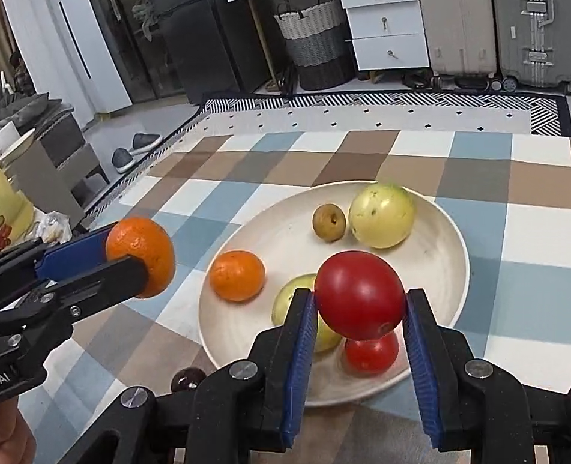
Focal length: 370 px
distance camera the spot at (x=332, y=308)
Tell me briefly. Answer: I'd say 0.12 meters.
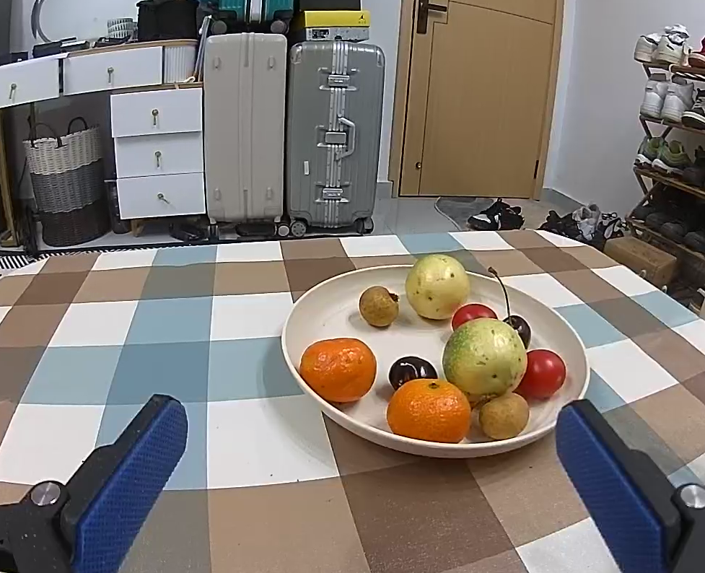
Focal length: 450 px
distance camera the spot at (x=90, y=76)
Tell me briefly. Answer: I'd say 1.52 meters.
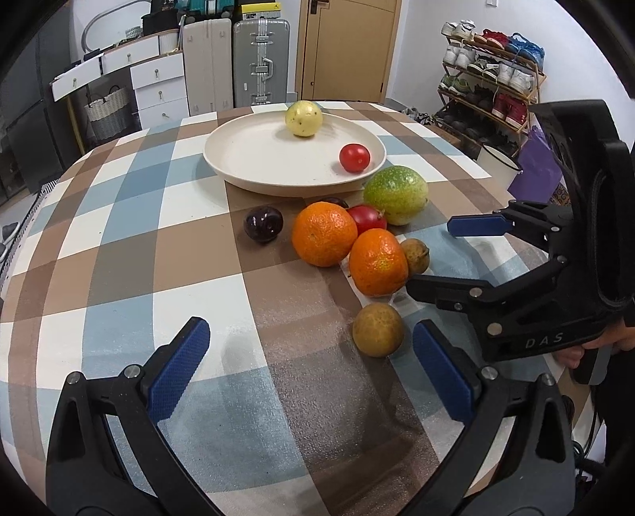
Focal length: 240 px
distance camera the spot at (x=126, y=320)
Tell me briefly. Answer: I'd say 0.16 meters.
